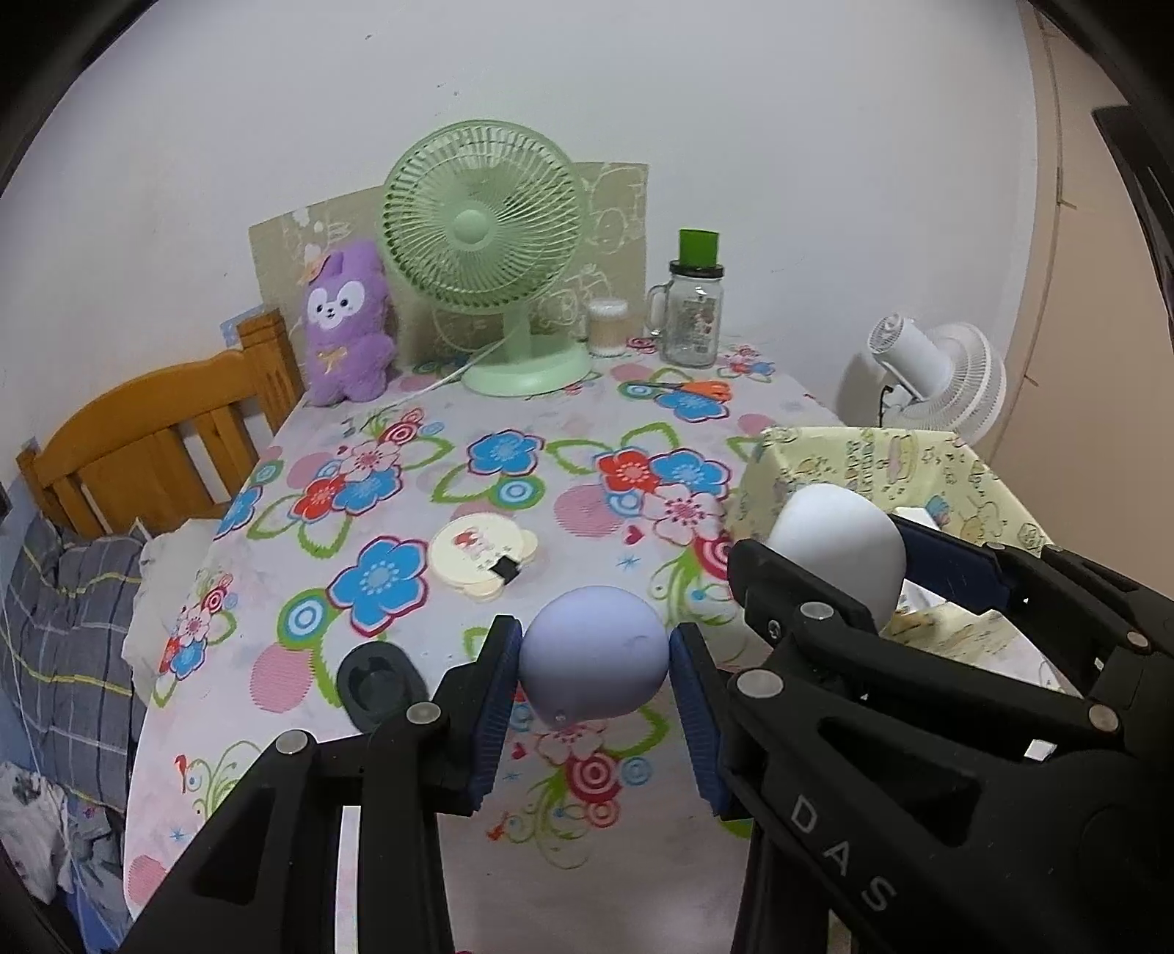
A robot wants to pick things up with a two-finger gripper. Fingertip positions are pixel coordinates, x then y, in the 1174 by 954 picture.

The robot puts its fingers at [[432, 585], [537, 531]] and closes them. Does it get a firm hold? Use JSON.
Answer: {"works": true}

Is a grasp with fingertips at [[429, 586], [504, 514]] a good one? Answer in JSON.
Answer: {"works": true}

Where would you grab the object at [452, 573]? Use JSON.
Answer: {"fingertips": [[440, 591], [520, 524]]}

